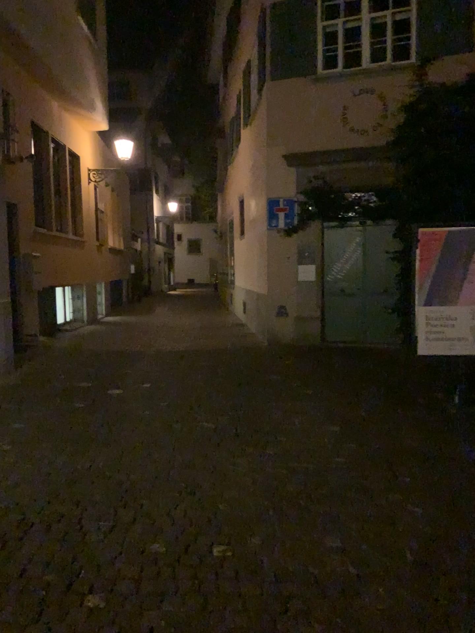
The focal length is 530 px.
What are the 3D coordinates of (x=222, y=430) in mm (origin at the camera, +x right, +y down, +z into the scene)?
(-127, 1109, 4840)

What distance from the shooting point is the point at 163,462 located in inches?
160

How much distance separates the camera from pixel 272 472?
12.9 ft

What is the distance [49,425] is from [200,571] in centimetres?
263

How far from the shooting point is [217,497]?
3.53 meters

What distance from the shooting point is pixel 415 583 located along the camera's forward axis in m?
2.65

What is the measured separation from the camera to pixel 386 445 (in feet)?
14.7

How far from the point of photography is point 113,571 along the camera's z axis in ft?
8.73

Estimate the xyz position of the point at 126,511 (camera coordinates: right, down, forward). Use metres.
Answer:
(-0.68, 1.26, 3.27)

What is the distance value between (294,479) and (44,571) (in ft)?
6.00

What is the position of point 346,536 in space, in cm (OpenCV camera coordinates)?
(65, 134, 312)

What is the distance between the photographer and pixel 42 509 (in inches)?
128

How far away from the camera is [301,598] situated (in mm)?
2520

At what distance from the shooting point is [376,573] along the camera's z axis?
2.74 m
